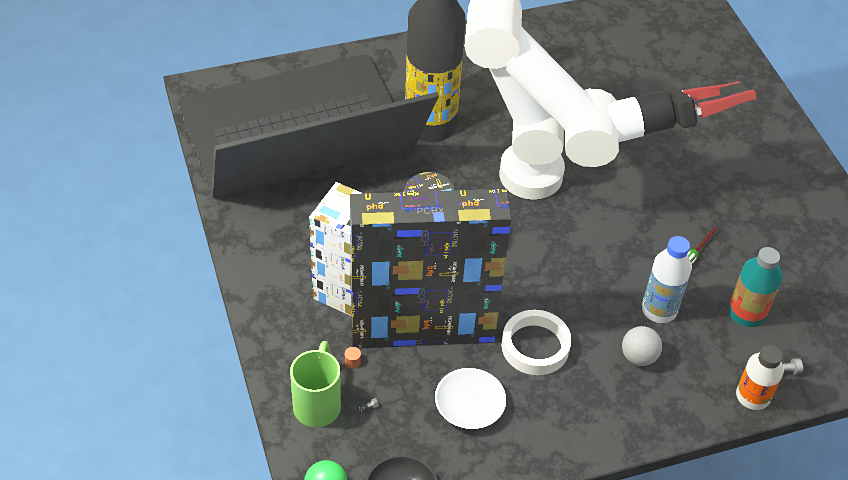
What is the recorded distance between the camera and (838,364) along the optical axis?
1.88 metres

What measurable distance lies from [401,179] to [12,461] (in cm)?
98.7

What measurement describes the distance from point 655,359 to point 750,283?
175mm

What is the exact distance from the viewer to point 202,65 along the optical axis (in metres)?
3.16

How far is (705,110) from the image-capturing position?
1.85 metres

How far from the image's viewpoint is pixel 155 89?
3.10m

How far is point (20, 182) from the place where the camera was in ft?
9.51

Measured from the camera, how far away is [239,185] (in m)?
2.01

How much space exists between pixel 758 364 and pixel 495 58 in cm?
56.2

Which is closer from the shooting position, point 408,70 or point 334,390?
point 334,390

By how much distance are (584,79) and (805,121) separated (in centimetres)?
38.0

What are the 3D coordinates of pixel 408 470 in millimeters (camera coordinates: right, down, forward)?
(-21, 309, 1729)

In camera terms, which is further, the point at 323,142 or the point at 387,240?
the point at 323,142

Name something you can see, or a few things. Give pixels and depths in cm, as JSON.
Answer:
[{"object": "bottle", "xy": [667, 281], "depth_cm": 183.5}, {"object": "bowl", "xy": [470, 398], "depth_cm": 181.1}]

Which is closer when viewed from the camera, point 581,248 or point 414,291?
point 414,291

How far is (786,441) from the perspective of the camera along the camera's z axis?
100.30 inches

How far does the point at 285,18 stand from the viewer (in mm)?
3280

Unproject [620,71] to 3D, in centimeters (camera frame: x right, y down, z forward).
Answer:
(34.3, -29.4, 225.1)
